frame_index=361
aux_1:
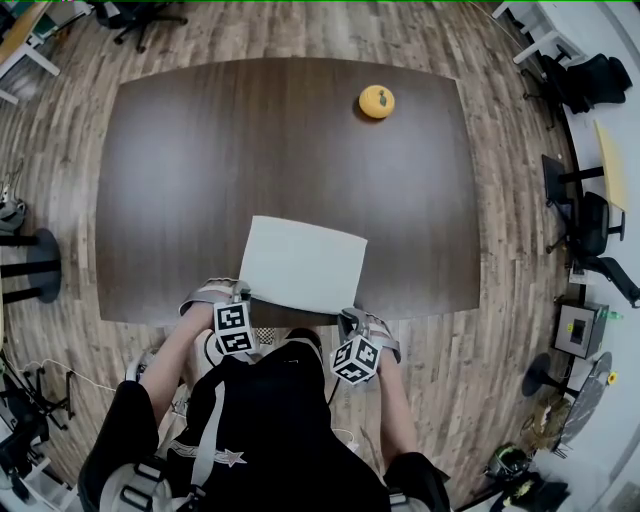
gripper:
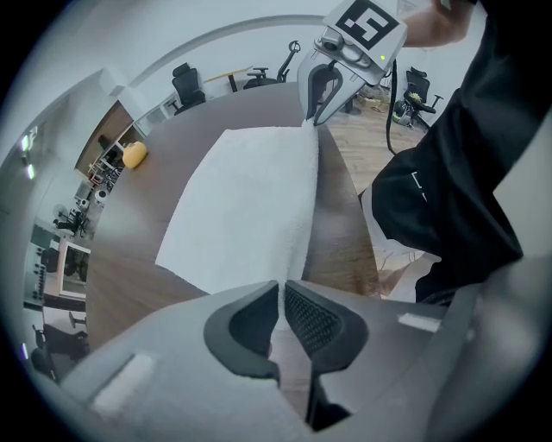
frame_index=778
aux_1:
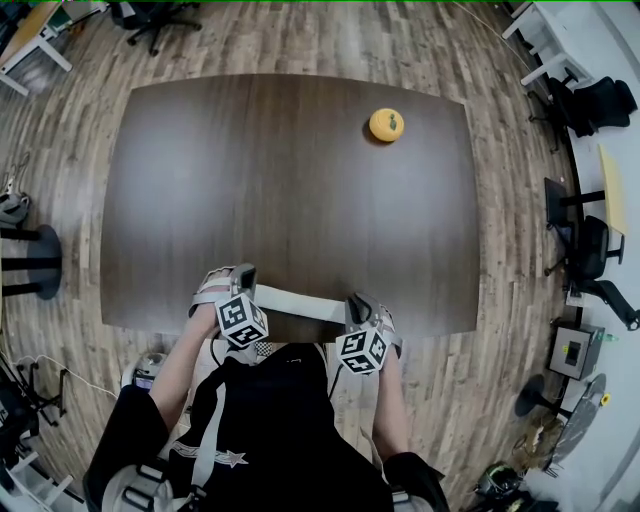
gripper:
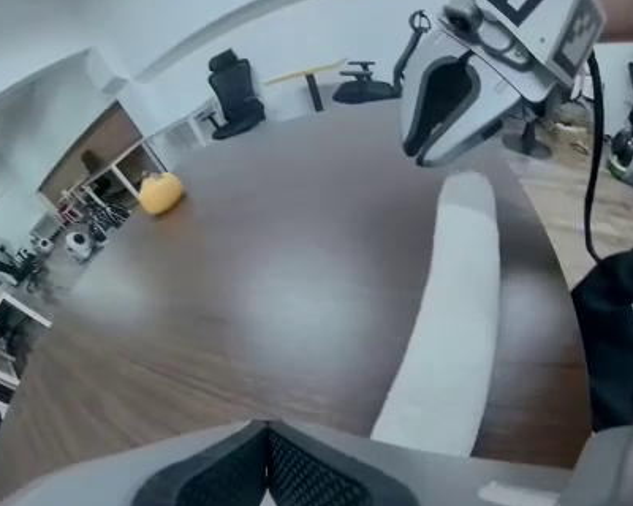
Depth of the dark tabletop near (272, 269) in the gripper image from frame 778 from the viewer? Roughly 250 mm from the viewpoint.
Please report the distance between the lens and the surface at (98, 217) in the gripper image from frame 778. Maybe 2231 mm.
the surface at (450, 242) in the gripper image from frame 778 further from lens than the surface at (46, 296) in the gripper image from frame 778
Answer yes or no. no
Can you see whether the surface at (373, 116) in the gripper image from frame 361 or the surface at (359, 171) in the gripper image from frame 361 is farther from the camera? It would be the surface at (373, 116) in the gripper image from frame 361.
